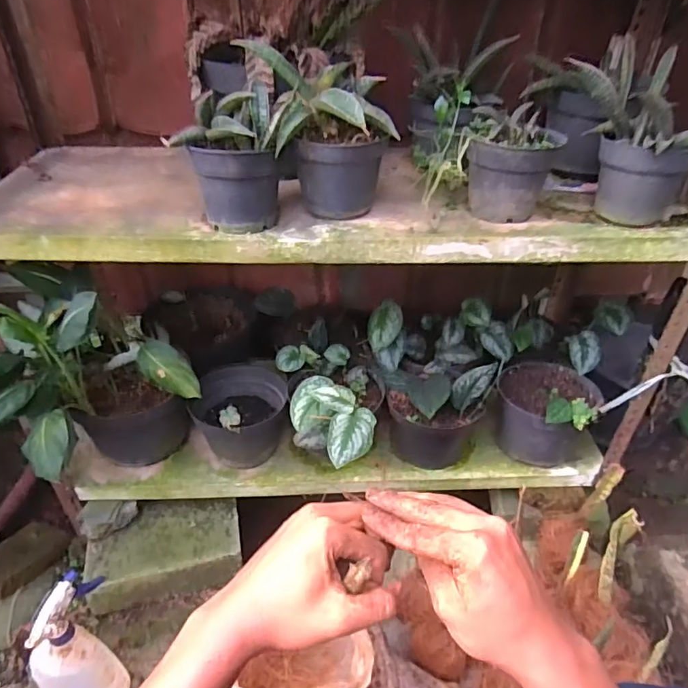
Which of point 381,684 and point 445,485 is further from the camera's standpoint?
point 445,485

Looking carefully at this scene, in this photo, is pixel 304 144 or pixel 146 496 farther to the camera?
pixel 146 496

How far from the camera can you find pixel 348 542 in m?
0.347

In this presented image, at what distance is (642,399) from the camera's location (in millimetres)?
853

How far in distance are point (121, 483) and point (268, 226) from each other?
553 millimetres

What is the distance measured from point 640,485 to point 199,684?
1.216 meters

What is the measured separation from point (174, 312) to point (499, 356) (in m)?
0.682

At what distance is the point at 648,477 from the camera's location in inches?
47.98

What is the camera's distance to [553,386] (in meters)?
0.971

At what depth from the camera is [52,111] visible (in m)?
0.952

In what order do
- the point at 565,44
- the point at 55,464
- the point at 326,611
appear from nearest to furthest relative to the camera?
the point at 326,611, the point at 55,464, the point at 565,44

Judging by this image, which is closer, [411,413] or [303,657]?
[303,657]

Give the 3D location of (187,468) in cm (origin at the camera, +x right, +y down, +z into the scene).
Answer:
(-28.8, 23.1, 94.6)

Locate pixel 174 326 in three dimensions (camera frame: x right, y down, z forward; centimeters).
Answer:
(-36.5, -3.3, 114.5)

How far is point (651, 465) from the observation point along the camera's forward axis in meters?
1.219

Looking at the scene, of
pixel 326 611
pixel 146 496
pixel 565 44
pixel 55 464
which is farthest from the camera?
pixel 565 44

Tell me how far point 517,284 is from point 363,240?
63.0cm

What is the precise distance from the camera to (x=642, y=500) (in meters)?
1.151

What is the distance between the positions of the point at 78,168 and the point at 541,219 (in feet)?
2.364

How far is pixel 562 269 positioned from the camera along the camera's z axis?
1123 millimetres

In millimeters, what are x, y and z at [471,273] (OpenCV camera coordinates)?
(299, -159, 1252)

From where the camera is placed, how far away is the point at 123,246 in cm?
67.2

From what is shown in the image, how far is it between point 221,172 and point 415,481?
60.4 cm
